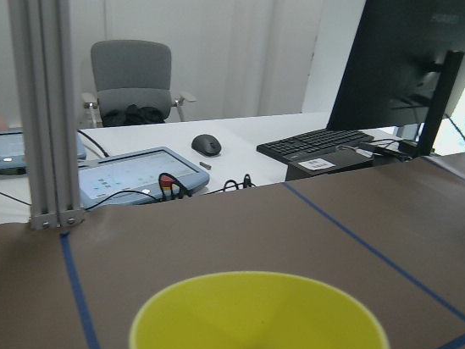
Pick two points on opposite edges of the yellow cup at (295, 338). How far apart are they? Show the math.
True size ≈ 7.2 cm
Opposite edges: (130, 338), (386, 338)
Size in pixels = 386 - 130 = 256 px
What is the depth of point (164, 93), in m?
2.23
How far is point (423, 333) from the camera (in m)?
0.44
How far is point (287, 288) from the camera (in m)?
0.14
